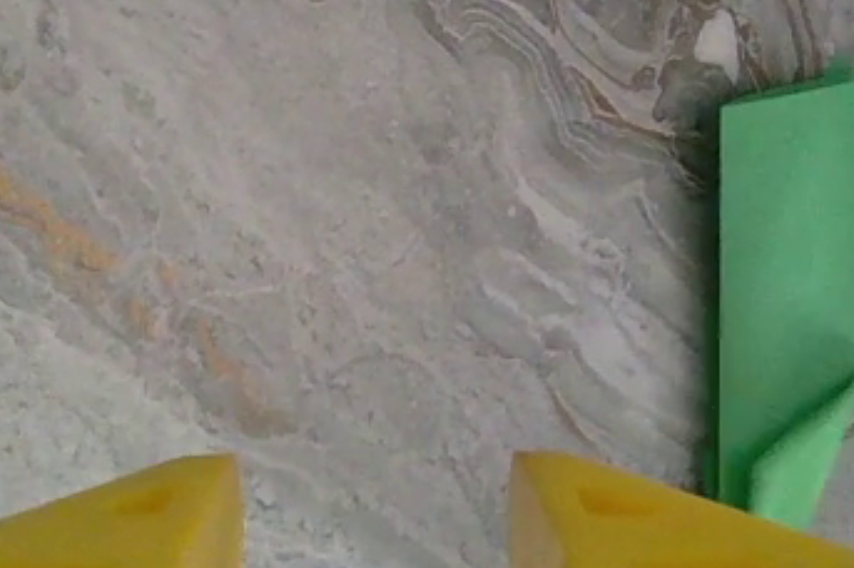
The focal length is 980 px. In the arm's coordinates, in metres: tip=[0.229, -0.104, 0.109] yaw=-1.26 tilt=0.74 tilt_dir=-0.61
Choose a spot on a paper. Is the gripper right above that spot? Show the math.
Paper: at (807, 242)
Spot straight below the gripper: (48, 330)
Error right in the image ~ 0.225 m
Error up in the image ~ -0.001 m
Image right, in the arm's axes = (cos(yaw), sin(yaw)) = (cos(-1.26), sin(-1.26)) = (0.306, -0.952)
Image up, in the arm's axes = (-sin(yaw), cos(yaw)) = (0.952, 0.306)
Move = error right * image right + error up * image up = 0.225 * (0.306, -0.952) + (-0.001) * (0.952, 0.306) = (0.068, -0.215) m
New position = tip + move = (0.229, -0.104) + (0.068, -0.215) = (0.297, -0.319) m
Length of the move = sqrt(0.068**2 + (-0.215)**2) = 0.225 m
Lined up (within 0.02 m)? 0.225 >= 0.02, so no
